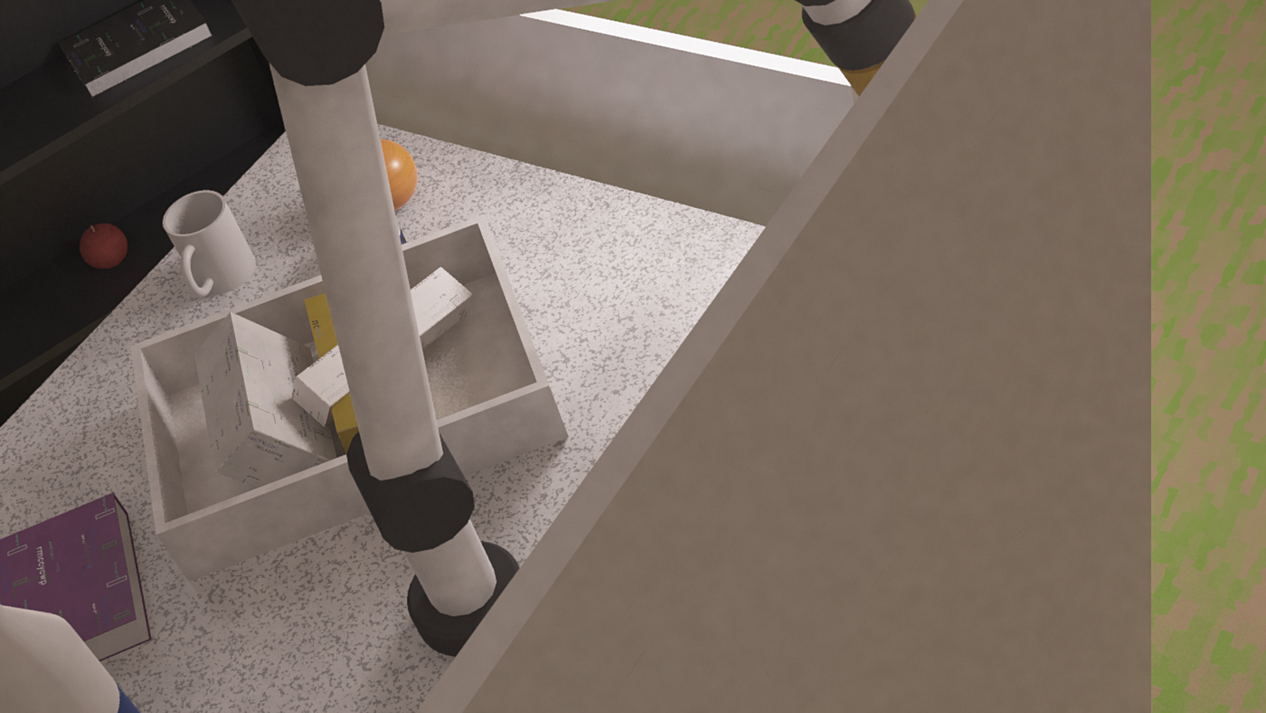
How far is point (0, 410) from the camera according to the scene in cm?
278.0

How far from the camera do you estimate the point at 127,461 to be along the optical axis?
1.77 m

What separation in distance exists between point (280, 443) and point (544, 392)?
0.812ft

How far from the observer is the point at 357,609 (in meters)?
1.58

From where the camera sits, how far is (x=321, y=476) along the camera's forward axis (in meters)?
1.60

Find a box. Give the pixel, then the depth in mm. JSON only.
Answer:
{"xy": [258, 404], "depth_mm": 1625}

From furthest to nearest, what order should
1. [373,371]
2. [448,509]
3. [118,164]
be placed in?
1. [118,164]
2. [448,509]
3. [373,371]

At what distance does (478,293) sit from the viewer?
1816 mm

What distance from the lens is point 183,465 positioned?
5.713 feet

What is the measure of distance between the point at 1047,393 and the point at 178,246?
0.95 m

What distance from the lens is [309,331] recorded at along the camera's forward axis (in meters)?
1.81

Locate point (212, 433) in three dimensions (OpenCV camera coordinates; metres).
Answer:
(-0.394, 0.072, 1.643)

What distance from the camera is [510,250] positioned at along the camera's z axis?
1.85m

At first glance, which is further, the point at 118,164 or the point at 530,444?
the point at 118,164

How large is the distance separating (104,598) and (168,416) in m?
0.23

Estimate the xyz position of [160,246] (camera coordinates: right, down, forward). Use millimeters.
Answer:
(-716, -167, 2659)

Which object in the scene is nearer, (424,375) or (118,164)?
(424,375)

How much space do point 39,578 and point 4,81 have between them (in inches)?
43.38
